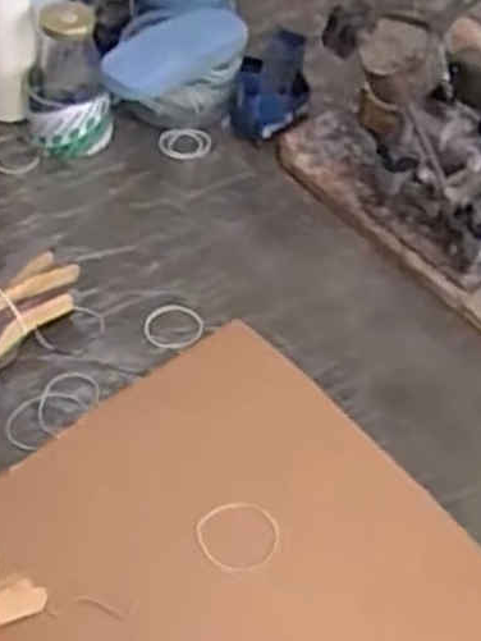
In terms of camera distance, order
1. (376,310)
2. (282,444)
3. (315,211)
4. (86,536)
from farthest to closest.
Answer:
(315,211), (376,310), (282,444), (86,536)

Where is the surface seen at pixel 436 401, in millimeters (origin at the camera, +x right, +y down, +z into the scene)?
(155, 64, 732)

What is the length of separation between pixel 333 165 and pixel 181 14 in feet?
0.70

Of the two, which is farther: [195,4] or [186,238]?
[195,4]

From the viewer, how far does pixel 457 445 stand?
711 mm

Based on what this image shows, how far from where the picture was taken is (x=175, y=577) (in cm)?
61.4

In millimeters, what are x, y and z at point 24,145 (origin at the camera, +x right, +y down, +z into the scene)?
(-209, -168, 904)

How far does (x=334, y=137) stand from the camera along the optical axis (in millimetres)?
920

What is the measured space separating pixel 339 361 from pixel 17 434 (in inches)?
10.43

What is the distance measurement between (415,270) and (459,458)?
19.0cm

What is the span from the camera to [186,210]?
878mm

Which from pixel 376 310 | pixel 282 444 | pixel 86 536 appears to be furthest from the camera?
pixel 376 310

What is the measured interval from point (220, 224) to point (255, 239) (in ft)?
0.13

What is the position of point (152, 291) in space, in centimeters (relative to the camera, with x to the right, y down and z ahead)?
(-7.6, -2.5, 80.0)

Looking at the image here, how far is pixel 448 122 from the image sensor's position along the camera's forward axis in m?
0.82

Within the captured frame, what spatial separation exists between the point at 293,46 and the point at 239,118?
9.6cm

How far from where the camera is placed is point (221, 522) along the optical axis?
0.65 m

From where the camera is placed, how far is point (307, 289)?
80.2cm

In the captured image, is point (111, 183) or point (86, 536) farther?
point (111, 183)

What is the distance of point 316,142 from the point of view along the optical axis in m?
0.92

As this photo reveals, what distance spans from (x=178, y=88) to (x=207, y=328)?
0.26 m

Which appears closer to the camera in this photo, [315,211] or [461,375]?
[461,375]

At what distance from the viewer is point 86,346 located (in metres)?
0.75
